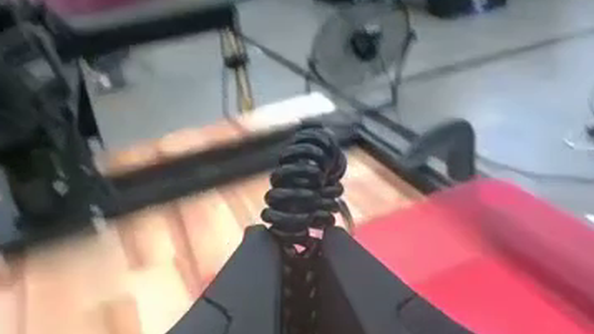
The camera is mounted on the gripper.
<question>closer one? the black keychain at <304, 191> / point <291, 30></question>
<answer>the black keychain at <304, 191></answer>
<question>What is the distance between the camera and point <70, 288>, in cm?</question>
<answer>45.8 cm</answer>
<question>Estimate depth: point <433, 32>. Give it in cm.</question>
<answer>382.5 cm</answer>
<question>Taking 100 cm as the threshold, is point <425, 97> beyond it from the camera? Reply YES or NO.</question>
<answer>YES</answer>
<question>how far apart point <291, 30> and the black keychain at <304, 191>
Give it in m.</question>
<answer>4.219 m</answer>
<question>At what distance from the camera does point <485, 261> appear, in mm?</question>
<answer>446 mm</answer>
